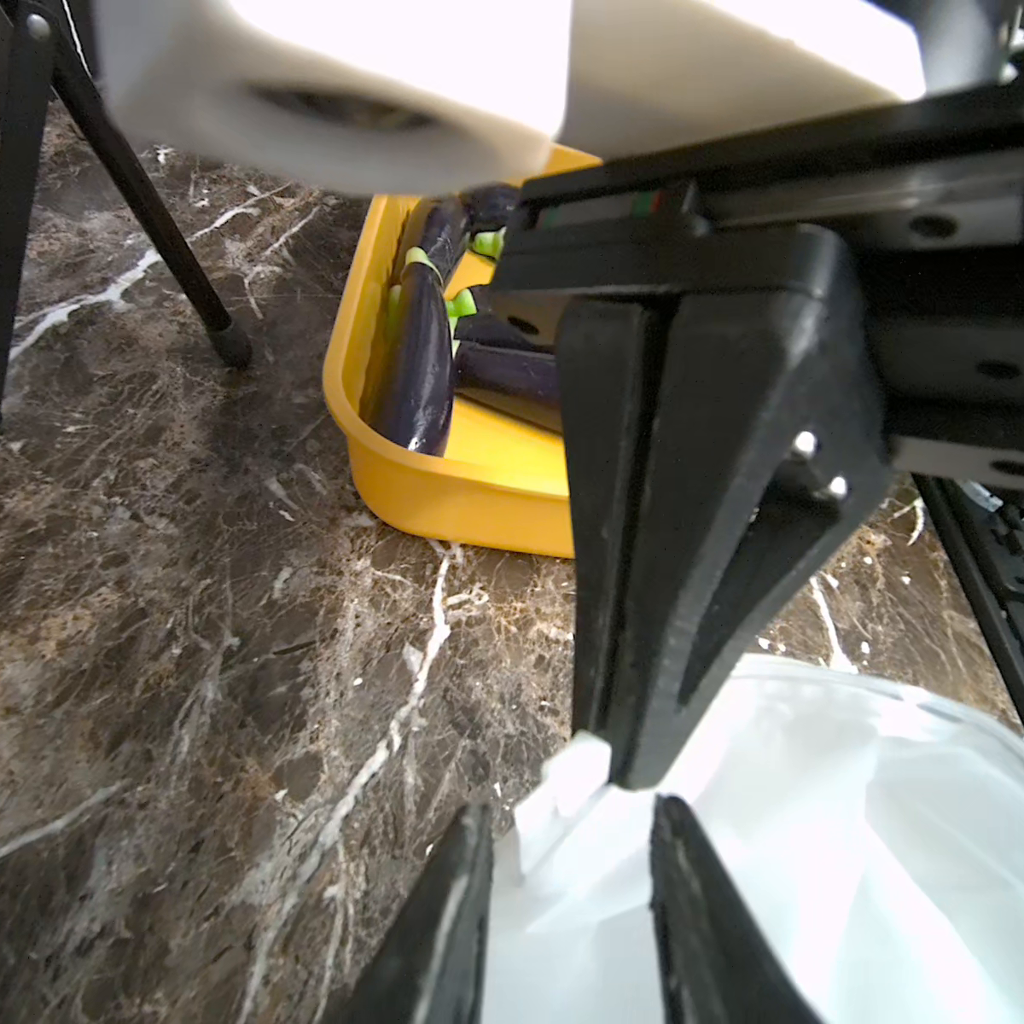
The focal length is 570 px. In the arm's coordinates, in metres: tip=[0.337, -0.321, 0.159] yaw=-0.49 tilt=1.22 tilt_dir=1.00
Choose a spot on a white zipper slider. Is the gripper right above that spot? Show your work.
White zipper slider: at (570, 786)
Going straight down, the gripper lands at: (563, 820)
Gap right in the picture: about -0.001 m
Gap up in the picture: about 0.002 m
Picture right, in the arm's axes = (cos(yaw), sin(yaw)) = (cos(-0.49), sin(-0.49)) = (0.882, -0.471)
Picture up, in the arm's axes = (-sin(yaw), cos(yaw)) = (0.471, 0.882)
Move = gap right * picture right + gap up * picture up = -0.001 * (0.882, -0.471) + 0.002 * (0.471, 0.882) = (0.000, 0.002) m
Target = tip + move = (0.337, -0.321) + (0.000, 0.002) = (0.337, -0.319) m
Length of the move = sqrt(0.000^2 + 0.002^2) = 0.002 m
Lined up (within 0.02 m)? 0.002 < 0.02, so yes
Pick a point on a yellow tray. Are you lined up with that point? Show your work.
Yellow tray: at (459, 506)
Going straight down, the gripper lands at: (563, 820)
Gap right in the picture: about -0.026 m
Gap up in the picture: about 0.144 m
Picture right, in the arm's axes = (cos(yaw), sin(yaw)) = (cos(-0.49), sin(-0.49)) = (0.882, -0.471)
Picture up, in the arm's axes = (-sin(yaw), cos(yaw)) = (0.471, 0.882)
Move = gap right * picture right + gap up * picture up = -0.026 * (0.882, -0.471) + 0.144 * (0.471, 0.882) = (0.045, 0.139) m
Target = tip + move = (0.337, -0.321) + (0.045, 0.139) = (0.382, -0.182) m
Length of the move = sqrt(0.045^2 + 0.139^2) = 0.146 m
Lined up (within 0.02 m)? 0.146 >= 0.02, so no
